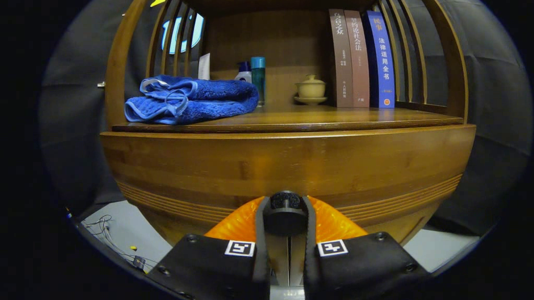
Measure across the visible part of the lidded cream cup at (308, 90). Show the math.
Real size ≈ 6.8 cm
Edges: (296, 90), (325, 90)
Size in the image = 325 - 296 = 29 px
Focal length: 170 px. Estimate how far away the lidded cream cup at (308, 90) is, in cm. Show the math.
Distance = focal length * real size / size in the image = 170 * 6.8 / 29 = 39.9 cm
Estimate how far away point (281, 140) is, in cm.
12.8
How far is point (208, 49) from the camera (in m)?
0.45
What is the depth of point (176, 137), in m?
0.13
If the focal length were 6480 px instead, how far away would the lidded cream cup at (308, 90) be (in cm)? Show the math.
Distance = focal length * real size / size in the image = 6480 * 6.8 / 29 = 1519.4 cm
